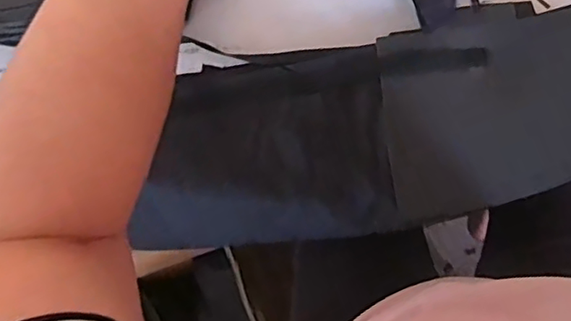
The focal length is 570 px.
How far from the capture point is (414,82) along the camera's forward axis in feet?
1.766

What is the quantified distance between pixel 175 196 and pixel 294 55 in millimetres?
179

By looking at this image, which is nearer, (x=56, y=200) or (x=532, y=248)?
(x=56, y=200)

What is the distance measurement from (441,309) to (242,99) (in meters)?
0.293

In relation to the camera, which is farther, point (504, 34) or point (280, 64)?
point (280, 64)

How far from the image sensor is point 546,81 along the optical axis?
501mm

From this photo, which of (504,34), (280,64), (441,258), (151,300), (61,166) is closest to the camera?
(61,166)

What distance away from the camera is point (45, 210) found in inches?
11.84

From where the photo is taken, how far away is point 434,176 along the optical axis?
0.523 meters

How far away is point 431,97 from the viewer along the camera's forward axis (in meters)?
0.533

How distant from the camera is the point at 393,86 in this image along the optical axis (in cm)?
54.0

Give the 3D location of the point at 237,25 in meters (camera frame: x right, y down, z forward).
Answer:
(-0.047, -0.141, 0.604)

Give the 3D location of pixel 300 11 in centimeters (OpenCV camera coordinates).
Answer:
(1.7, -15.5, 58.8)

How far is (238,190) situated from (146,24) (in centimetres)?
28.8

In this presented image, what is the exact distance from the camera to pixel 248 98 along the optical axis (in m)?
0.582

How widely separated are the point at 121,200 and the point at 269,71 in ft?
0.923

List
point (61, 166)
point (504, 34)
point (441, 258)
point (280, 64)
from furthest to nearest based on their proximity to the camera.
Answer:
point (441, 258), point (280, 64), point (504, 34), point (61, 166)

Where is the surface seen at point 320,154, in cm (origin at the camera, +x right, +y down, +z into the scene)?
(3.5, -0.7, 54.6)

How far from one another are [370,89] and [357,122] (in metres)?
0.035

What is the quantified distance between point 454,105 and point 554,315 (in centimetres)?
26.3

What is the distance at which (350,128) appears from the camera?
54.1 cm

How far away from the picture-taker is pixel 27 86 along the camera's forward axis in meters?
0.293

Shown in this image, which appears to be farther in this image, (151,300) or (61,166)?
(151,300)
